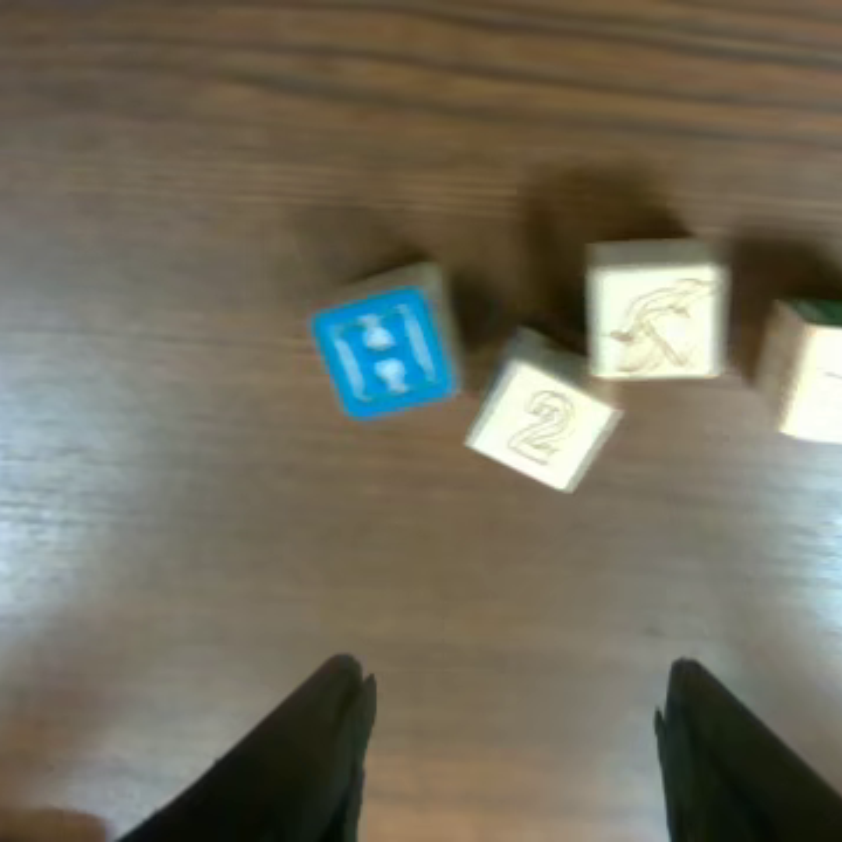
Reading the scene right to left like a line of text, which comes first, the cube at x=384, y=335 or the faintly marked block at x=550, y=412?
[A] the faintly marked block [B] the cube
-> A
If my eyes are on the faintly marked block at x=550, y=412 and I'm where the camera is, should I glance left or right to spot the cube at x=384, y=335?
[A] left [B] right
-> A
